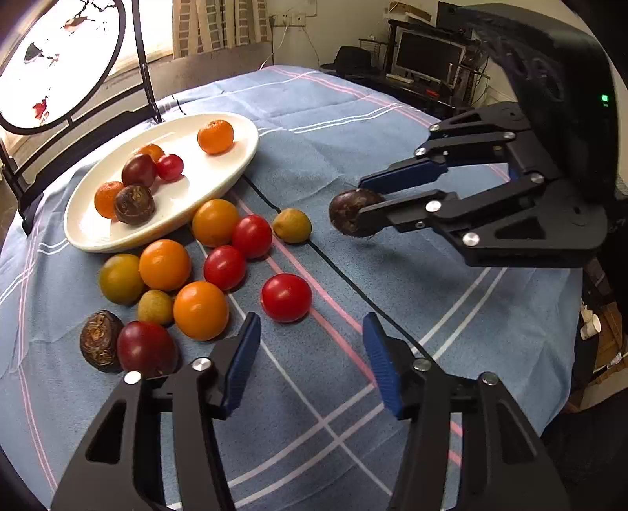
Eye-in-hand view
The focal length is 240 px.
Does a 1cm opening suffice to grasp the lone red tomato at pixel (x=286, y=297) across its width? nope
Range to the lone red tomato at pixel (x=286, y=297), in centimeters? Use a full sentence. The depth of the lone red tomato at pixel (x=286, y=297) is 13cm.
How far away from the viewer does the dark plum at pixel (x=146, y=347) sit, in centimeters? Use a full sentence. Relative to the camera, the dark plum at pixel (x=146, y=347) sits at a depth of 10cm.
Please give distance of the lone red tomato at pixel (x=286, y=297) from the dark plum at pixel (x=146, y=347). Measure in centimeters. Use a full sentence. Measured point to point, the lone red tomato at pixel (x=286, y=297) and the dark plum at pixel (x=146, y=347) are 9cm apart.
